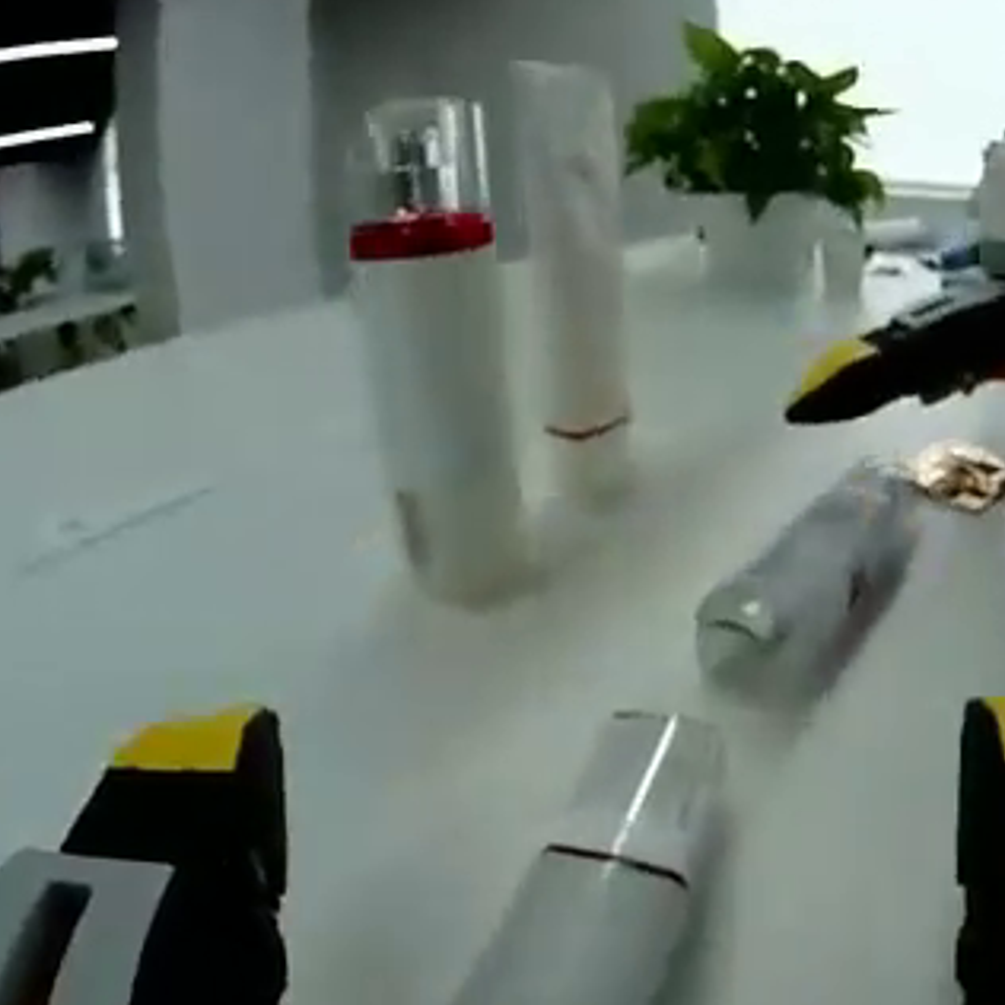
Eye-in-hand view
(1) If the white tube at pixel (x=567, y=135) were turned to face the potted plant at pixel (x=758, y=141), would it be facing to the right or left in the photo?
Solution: right
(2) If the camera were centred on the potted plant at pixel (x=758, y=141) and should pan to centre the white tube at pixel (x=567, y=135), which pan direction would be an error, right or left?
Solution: right
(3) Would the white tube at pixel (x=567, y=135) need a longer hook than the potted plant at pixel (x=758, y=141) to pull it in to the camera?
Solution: no
